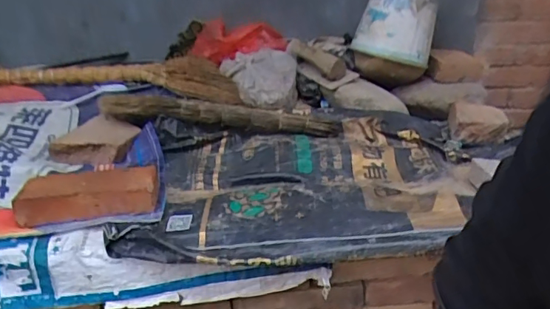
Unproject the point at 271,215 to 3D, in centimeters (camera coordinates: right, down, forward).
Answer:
(-0.6, 10.8, 90.1)

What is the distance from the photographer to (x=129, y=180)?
0.941 metres

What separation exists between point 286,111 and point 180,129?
0.255 meters

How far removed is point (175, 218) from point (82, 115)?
51.4 cm

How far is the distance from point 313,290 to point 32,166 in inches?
23.97

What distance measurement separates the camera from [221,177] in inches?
42.00

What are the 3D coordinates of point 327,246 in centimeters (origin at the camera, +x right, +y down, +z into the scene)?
(8.6, 14.9, 82.7)

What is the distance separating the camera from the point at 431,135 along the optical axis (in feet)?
3.763

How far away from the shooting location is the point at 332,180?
1.040 meters

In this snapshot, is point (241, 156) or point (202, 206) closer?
point (202, 206)

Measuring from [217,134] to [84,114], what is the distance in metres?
0.369

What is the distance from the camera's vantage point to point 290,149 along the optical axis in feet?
3.644

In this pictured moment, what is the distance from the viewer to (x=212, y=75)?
124.4 centimetres

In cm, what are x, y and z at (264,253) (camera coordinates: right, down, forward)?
(-1.8, 16.1, 83.2)

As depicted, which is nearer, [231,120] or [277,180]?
[277,180]

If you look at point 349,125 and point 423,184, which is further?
point 349,125

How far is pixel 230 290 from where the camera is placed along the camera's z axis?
875 millimetres

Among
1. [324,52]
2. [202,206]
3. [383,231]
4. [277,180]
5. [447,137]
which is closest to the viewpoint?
[383,231]

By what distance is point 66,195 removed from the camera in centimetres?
91.4

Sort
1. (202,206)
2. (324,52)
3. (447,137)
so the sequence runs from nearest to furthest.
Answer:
(202,206) < (447,137) < (324,52)

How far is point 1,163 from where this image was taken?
3.350ft

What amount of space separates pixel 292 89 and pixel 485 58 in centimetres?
60.0

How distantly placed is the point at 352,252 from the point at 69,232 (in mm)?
494
